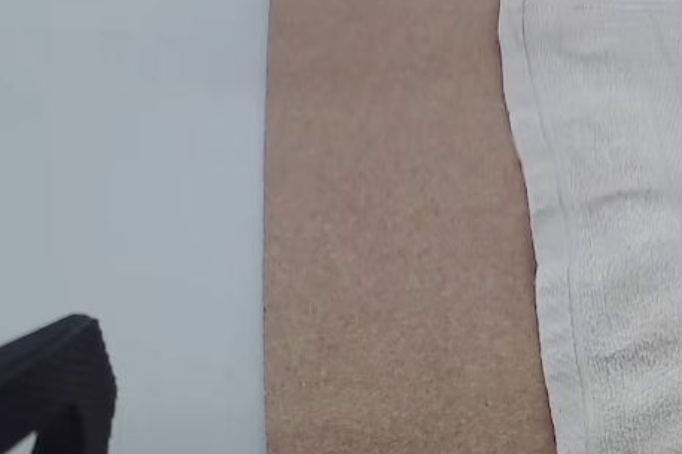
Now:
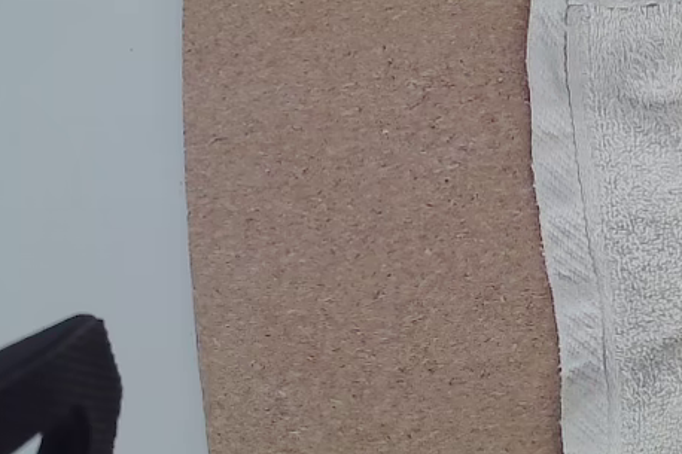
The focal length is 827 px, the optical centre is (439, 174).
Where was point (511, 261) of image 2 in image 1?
[494, 146]
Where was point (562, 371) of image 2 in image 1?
[533, 214]
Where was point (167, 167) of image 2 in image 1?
[253, 94]
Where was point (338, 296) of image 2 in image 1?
[375, 167]
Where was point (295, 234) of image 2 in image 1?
[345, 131]
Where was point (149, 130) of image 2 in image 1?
[241, 73]
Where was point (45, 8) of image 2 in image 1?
[163, 3]
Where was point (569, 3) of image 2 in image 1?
[525, 3]
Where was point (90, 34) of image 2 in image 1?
[198, 19]
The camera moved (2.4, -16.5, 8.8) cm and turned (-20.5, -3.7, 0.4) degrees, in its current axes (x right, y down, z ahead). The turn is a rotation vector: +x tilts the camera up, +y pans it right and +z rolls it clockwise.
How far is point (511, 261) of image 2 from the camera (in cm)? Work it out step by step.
Match in image 1: (494, 146)
Lens distortion: small
With the camera's turn undone = (494, 146) rotated by (20.5, 3.7, -0.4) degrees = (554, -170)
Parallax in y = -170 - 261 = -431 px
Pixels from centre = -170 - 174 = -344 px
Depth = (focal length * move down - pixels from centre * move ahead) / parallax = (827 * (-16.5) - (-344) * 8.8) / (-431) = (-13645.5 - (-3027.2)) / (-431) = -10618.3 / (-431) = 24.6 cm
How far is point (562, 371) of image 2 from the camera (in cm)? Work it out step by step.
Match in image 1: (533, 214)
Lens distortion: too large to triangulate
Estimated depth ~ 24.0 cm
